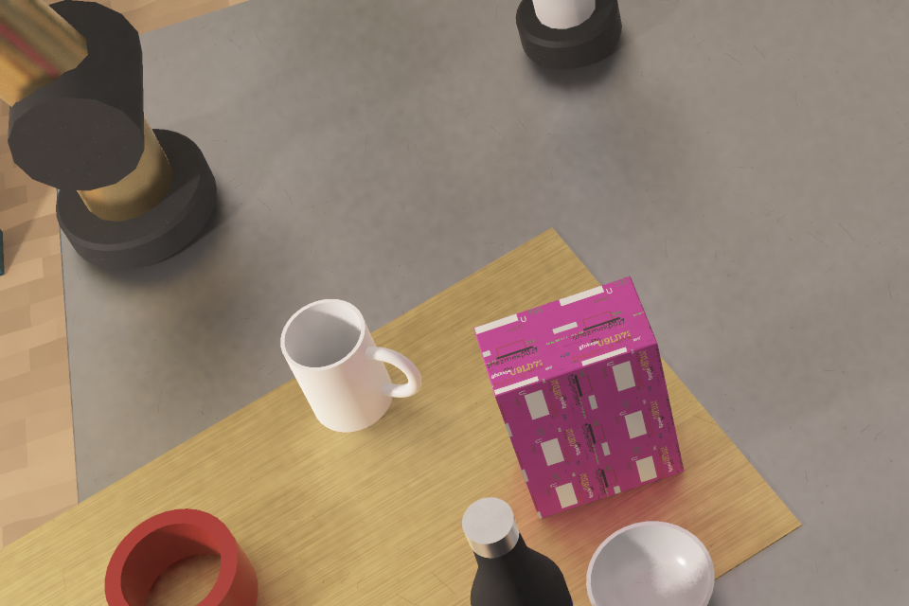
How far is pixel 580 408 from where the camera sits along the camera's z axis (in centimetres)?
108.9

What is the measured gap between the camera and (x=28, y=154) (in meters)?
1.31

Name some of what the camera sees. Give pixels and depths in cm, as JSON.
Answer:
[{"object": "box", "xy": [582, 396], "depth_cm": 107.9}]

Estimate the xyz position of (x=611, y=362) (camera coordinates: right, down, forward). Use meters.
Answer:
(0.102, 0.038, 1.057)

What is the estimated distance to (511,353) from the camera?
3.518 ft

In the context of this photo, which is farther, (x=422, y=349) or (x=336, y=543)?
(x=422, y=349)

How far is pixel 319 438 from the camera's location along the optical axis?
1269mm

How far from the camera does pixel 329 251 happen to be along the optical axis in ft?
4.54

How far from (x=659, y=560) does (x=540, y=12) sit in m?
0.53

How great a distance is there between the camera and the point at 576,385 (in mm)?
1068

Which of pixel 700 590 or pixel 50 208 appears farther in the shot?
pixel 50 208

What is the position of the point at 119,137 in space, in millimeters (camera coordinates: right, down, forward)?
(-269, -133, 1309)

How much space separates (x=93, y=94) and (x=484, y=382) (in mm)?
380

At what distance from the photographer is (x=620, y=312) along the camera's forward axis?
3.520ft

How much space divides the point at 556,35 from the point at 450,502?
0.45 m

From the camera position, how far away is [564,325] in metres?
1.08

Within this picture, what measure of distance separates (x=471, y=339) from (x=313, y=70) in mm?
366

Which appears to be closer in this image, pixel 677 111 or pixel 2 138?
pixel 677 111
